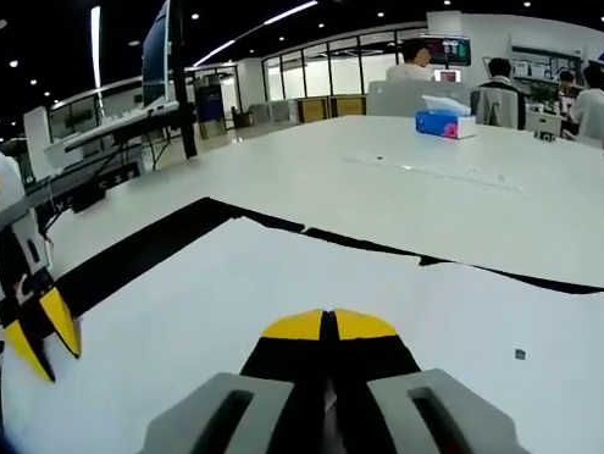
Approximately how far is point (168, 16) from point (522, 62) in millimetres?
4918

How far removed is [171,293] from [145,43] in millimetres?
772

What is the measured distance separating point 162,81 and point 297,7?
4573 millimetres

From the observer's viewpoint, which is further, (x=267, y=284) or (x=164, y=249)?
(x=164, y=249)

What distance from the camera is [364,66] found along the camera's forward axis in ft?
15.48

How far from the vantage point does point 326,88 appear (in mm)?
5130

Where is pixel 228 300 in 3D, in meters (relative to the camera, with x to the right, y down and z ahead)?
(-0.049, 0.049, 0.161)

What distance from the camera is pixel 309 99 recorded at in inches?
207.11

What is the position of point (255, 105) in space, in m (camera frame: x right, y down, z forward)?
(-1.099, -2.700, 5.278)

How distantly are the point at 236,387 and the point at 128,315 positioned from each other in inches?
5.83

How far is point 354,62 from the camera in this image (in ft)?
15.49

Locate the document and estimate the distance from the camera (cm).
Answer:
(449, 326), 10.9 cm

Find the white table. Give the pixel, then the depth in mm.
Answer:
(486, 186), 257 mm

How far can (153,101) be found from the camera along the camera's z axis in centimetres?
52.0

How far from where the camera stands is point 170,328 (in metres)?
0.14

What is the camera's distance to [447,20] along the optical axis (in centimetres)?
296.0

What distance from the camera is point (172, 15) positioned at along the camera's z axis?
1.161ft

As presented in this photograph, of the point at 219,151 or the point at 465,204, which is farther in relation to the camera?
the point at 219,151

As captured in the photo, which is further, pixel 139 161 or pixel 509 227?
pixel 139 161

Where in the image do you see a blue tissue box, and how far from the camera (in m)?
[443, 125], 0.504 m
